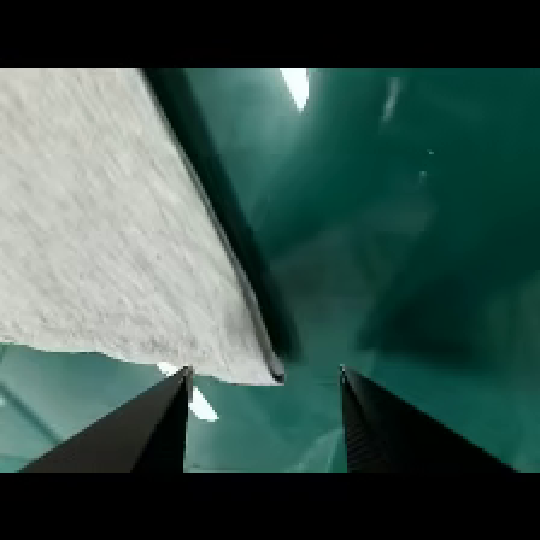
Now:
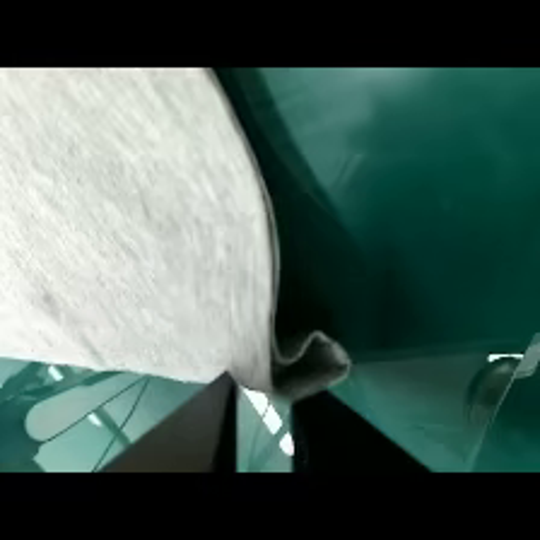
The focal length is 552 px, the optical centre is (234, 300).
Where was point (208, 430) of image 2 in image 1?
on the gripper
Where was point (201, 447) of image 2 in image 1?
on the gripper
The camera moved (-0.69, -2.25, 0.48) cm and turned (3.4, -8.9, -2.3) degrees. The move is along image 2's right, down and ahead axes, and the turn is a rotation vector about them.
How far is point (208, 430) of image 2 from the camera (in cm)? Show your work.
In image 1: it moves with the camera, so can't triangulate
Depth by eye: about 12.2 cm
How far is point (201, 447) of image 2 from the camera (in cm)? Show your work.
In image 1: it moves with the camera, so can't triangulate
Depth by eye: about 11.4 cm
